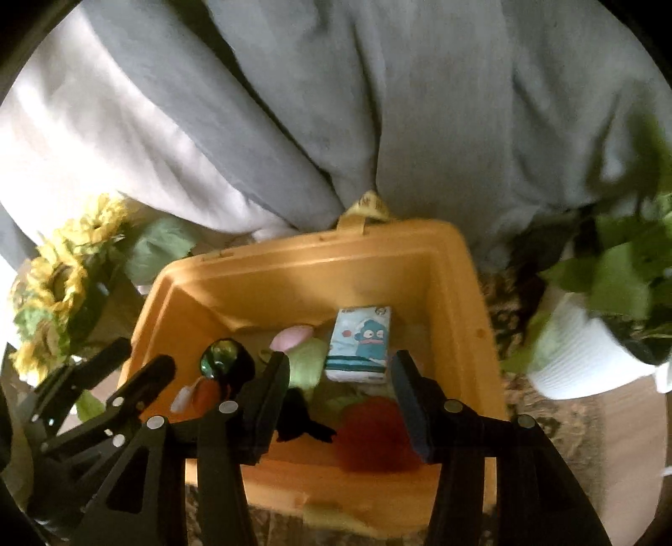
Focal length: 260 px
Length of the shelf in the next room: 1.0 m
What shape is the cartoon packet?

Rectangular, like a small box

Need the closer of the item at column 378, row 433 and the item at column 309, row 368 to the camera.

the item at column 378, row 433

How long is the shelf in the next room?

1.0 m

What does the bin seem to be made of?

Orange plastic

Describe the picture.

Black gripper fingers hover over an orange bin holding a cartoon packet, a fuzzy red item and other small things, with grey fabric behind, yellow flowers on the left and a plant in a white pot on the right.

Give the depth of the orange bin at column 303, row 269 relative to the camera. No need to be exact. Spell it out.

twenty-two centimetres

